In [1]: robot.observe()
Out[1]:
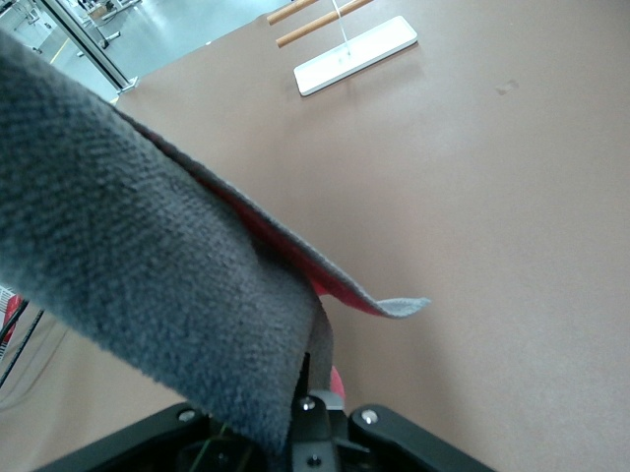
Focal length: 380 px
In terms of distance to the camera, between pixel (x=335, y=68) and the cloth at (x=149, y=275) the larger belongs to pixel (x=335, y=68).
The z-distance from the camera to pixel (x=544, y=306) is 36.5cm.
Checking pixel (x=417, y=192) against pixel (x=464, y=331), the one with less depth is pixel (x=464, y=331).
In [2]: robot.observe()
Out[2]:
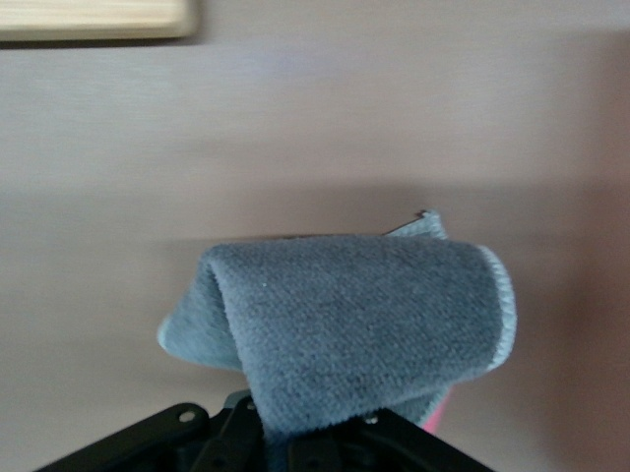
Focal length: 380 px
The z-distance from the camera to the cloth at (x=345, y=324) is 11.2cm.
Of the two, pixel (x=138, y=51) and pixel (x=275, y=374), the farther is pixel (x=138, y=51).
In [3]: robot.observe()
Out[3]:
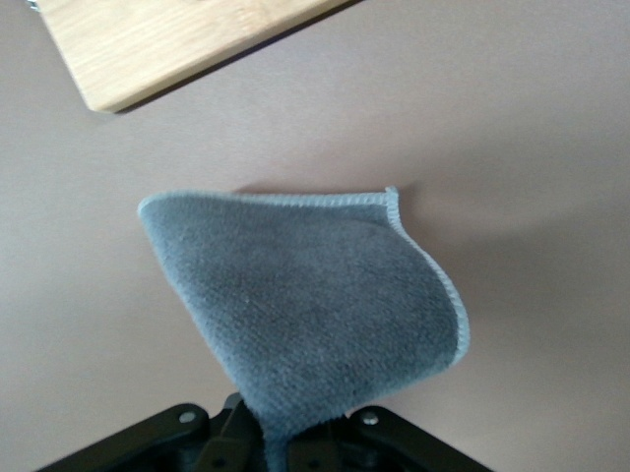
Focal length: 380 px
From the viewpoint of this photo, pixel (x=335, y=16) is 20.5cm away.
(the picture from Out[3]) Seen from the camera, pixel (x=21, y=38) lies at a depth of 22.7cm.
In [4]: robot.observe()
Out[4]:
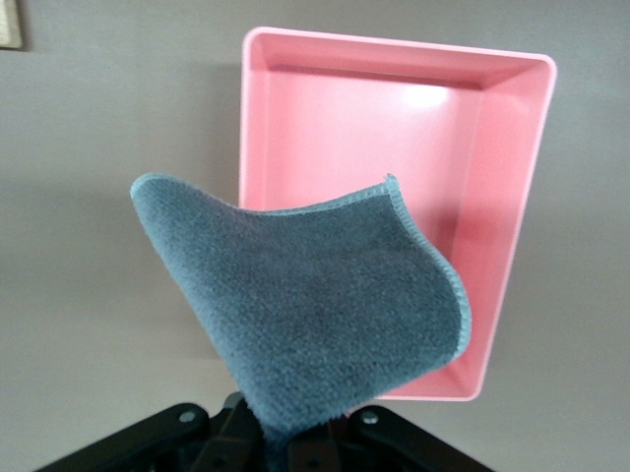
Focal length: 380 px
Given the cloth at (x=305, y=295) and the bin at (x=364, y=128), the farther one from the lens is the bin.
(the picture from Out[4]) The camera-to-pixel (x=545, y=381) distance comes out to 50.0cm.
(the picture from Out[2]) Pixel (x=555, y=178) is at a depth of 17.4cm.
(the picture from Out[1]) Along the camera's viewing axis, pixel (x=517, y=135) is 49.4cm out.
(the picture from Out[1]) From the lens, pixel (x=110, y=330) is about 8.4cm away.
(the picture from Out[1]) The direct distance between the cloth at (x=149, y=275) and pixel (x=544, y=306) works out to 38.2cm.
